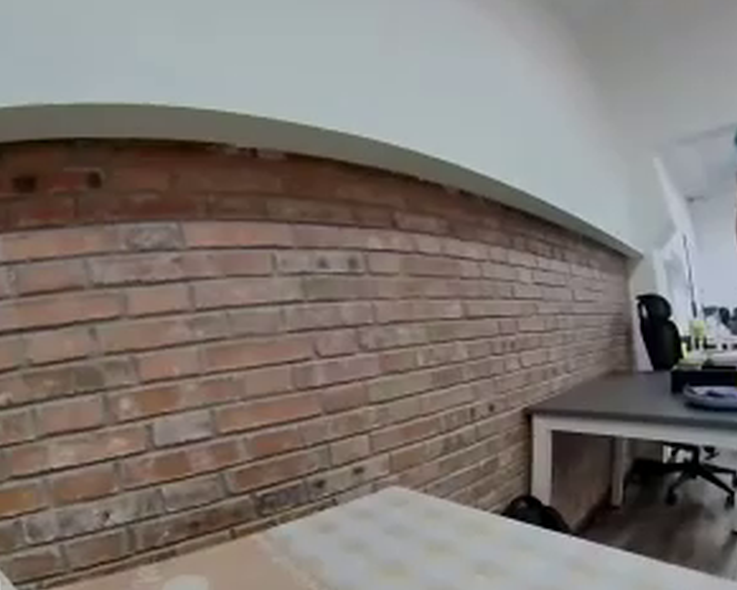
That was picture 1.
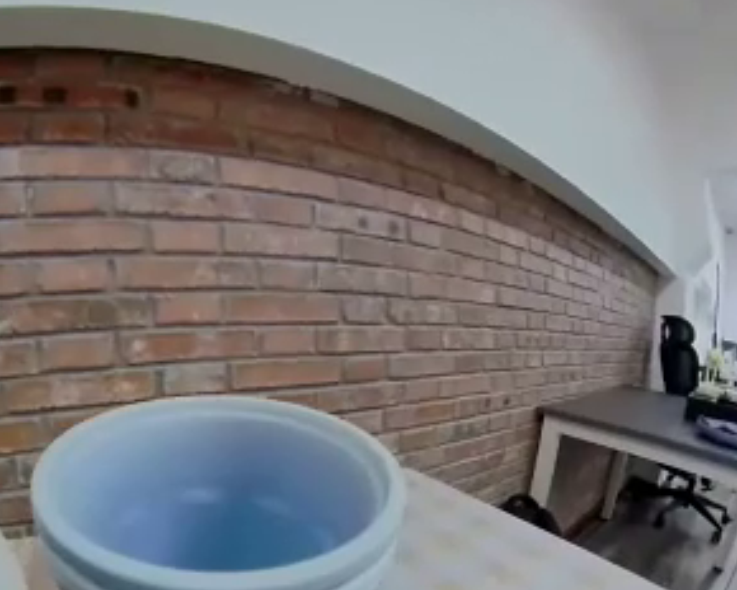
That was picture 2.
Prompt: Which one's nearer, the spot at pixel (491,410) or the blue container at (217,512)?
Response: blue container at (217,512)

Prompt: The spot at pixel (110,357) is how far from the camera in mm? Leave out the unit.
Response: 485

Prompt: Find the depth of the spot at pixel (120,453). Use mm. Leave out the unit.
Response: 75

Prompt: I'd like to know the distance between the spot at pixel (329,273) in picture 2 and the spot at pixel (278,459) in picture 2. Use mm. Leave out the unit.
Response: 687

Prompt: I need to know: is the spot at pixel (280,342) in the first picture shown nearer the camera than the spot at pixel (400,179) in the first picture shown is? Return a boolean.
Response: True

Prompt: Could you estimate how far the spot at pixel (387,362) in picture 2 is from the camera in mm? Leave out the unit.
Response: 860

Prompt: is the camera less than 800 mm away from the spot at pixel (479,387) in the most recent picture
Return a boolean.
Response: False

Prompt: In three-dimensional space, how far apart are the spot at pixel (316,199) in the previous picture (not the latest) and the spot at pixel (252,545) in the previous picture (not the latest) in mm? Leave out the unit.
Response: 720

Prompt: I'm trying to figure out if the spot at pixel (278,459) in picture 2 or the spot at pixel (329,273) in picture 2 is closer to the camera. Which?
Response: spot at pixel (278,459) in picture 2

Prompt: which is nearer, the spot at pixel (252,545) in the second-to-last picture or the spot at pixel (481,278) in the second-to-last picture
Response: spot at pixel (252,545) in the second-to-last picture

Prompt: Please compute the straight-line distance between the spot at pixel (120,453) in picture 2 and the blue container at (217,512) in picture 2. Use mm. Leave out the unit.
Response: 31

